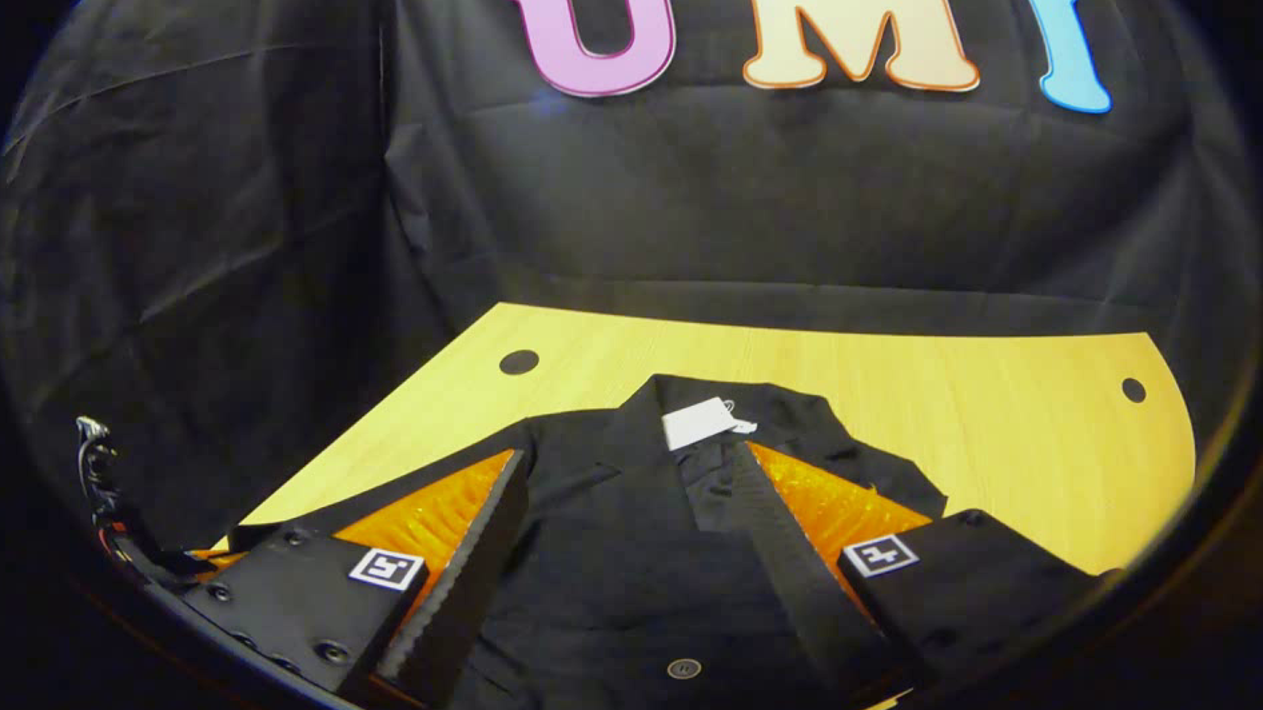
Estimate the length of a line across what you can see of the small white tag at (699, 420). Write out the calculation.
Physical span ~ 6.3 cm
Edges: (666, 433), (727, 411)
Span in the image = sqrt((727 - 666)**2 + (433 - 411)**2) = 65 px
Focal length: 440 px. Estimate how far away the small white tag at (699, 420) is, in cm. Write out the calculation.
Distance = focal length * physical span / span in the image = 440 * 6.3 / 65 = 42.6 cm
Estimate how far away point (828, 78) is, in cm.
48.0
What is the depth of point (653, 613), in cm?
22.7
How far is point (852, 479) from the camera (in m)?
0.29
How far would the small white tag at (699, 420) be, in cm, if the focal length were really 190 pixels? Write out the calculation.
Distance = focal length * physical span / span in the image = 190 * 6.3 / 65 = 18.4 cm
